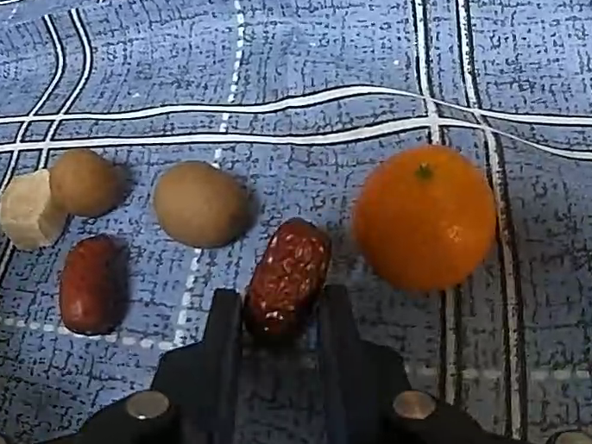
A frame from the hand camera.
If the orange located at <425, 215> slides left in the image, does the sideways gap between it and the wrinkled date get smaller? -> yes
If the wrinkled date is towed to the left on screen, is it being pulled toward the orange located at <425, 215>? -> no
